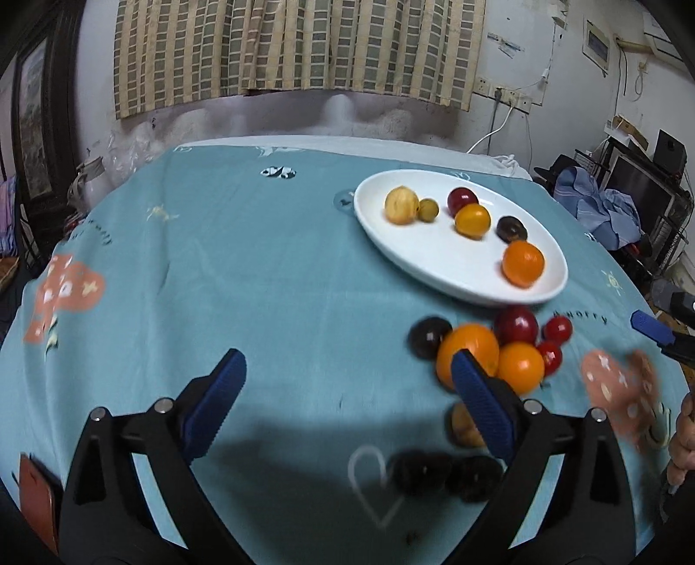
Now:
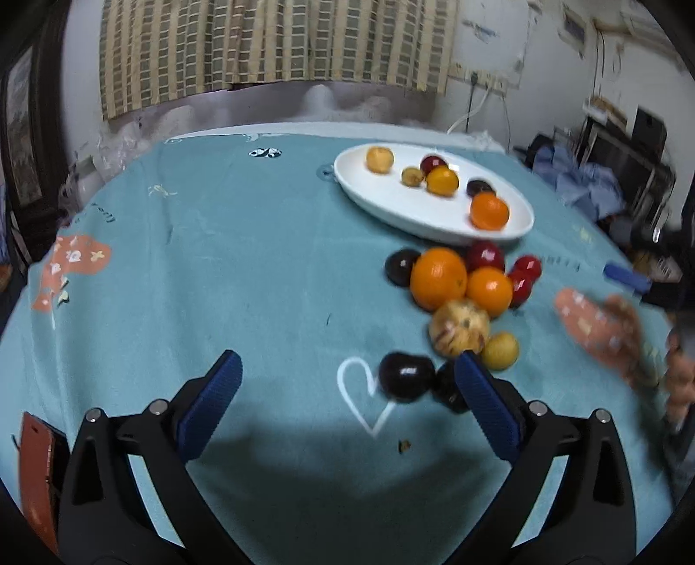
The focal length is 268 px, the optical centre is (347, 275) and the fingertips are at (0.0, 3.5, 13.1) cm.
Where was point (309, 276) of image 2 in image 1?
[320, 344]
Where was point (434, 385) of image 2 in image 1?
[449, 477]
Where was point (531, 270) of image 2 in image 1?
[562, 332]
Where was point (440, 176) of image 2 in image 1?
[471, 215]
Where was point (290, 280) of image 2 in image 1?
[298, 346]
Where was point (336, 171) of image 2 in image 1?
[356, 207]
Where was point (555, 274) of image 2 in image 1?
[584, 331]
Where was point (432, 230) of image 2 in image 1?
[463, 293]
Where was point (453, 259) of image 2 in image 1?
[486, 335]
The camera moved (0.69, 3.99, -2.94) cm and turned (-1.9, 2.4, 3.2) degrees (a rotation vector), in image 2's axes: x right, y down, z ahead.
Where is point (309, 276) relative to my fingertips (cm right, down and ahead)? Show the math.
Match in image 1: (320, 344)
Lens distortion: small
With the camera's turn undone = (320, 344) rotated by (1.9, -2.4, -3.2) degrees = (313, 337)
Shift in y = 337 - 276 = 61 px
Pixels from centre = 337 - 275 = 62 px
Depth = (focal length * move down - pixels from centre * move ahead) / shift = (268 * 3.99 - 62 * (-2.94)) / 61 = (1069.32 - (-182.28)) / 61 = 1251.6 / 61 = 20.5 cm
Right of the camera = (x - centre x) * depth / focal length = (309 - 347) * 20.5 / 268 = -2.9 cm
Down from the camera = (y - centre y) * depth / focal length = (276 - 275) * 20.5 / 268 = 0.1 cm
Offset = (right, down, depth) - fingertips = (-2.9, 0.1, 20.5) - (0.0, 3.5, 13.1) = (-2.9, -3.4, 7.4) cm
Between the fingers? no
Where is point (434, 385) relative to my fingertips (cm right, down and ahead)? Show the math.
Match in image 1: (449, 477)
Lens distortion: too large to triangulate
Estimated depth ~ 13.8 cm
Right of the camera ~ 5.0 cm
Down from the camera ~ 6.3 cm
Offset = (right, down, depth) - fingertips = (5.0, 6.3, 13.8) - (0.0, 3.5, 13.1) = (5.0, 2.8, 0.7) cm
Between the fingers? no
